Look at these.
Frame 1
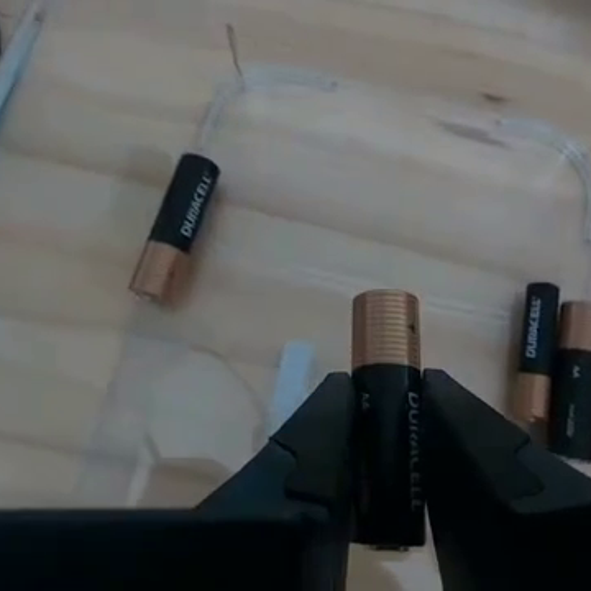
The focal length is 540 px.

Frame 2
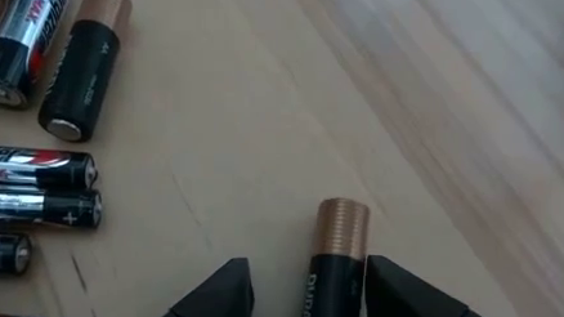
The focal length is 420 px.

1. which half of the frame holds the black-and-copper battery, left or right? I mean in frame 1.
right
